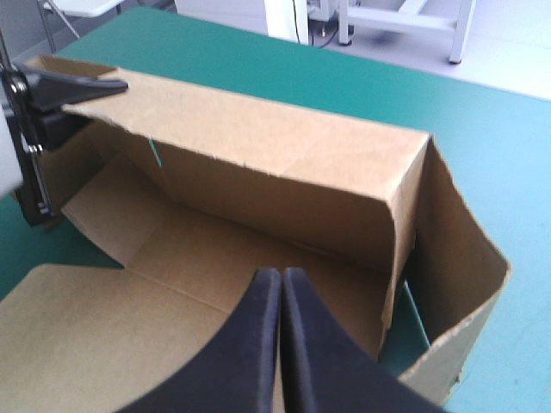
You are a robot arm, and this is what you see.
How far is the floor seen at (216, 257) from me, looking through this camera (centimetres)? 45.3 cm or so.
how far apart the spot at (492, 212) and the spot at (44, 206)
Give it in centimetres. It's about 45.1 cm.
